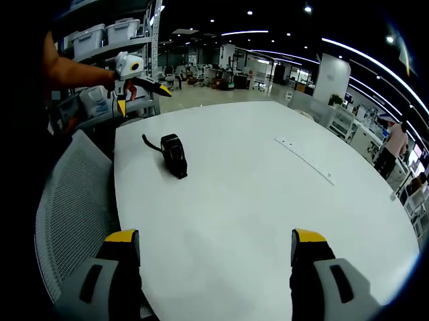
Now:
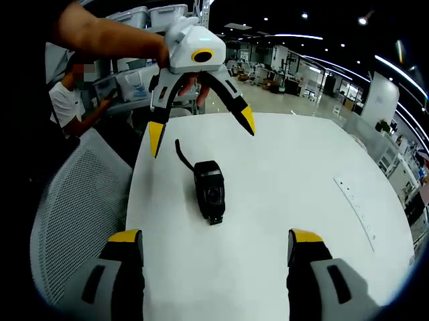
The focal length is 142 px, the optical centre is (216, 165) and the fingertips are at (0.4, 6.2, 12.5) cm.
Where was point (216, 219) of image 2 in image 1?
[182, 174]
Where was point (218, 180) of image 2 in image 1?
[178, 142]
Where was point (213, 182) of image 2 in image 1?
[175, 144]
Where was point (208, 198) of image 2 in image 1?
[173, 155]
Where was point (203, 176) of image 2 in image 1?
[167, 141]
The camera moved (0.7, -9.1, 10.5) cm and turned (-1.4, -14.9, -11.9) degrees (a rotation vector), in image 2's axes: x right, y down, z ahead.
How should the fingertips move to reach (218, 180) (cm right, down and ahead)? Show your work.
In image 1: (178, 142)
Lens distortion: small
Without the rotation = (178, 142) rotated by (1.4, 14.9, 11.9) degrees = (221, 136)
Disparity in y = 136 - 180 = -44 px
Pixels from centre = 136 - 165 = -29 px
Depth = (focal length * move down - pixels from centre * move ahead) / disparity = (142 * (-9.1) - (-29) * 10.5) / (-44) = (-1292.2 - (-304.5)) / (-44) = -987.7 / (-44) = 22.4 cm
Right of the camera = (x - centre x) * depth / focal length = (218 - 216) * 22.4 / 142 = 0.3 cm
Down from the camera = (y - centre y) * depth / focal length = (180 - 165) * 22.4 / 142 = 2.4 cm
From the fingertips = (right, down, depth) - fingertips = (0.3, 2.4, 22.4) - (0.4, 6.2, 12.5) = (-0.1, -3.8, 9.9) cm
Between the fingers? no
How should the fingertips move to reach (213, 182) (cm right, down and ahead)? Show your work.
In image 1: (175, 144)
Lens distortion: small
Without the rotation = (175, 144) rotated by (1.4, 14.9, 11.9) degrees = (218, 137)
Disparity in y = 137 - 182 = -45 px
Pixels from centre = 137 - 165 = -28 px
Depth = (focal length * move down - pixels from centre * move ahead) / disparity = (142 * (-9.1) - (-28) * 10.5) / (-45) = (-1292.2 - (-294)) / (-45) = -998.2 / (-45) = 22.2 cm
Right of the camera ≈ -0.5 cm
Down from the camera ≈ 2.8 cm
From the fingertips = (right, down, depth) - fingertips = (-0.5, 2.8, 22.2) - (0.4, 6.2, 12.5) = (-0.9, -3.4, 9.7) cm
Between the fingers? no
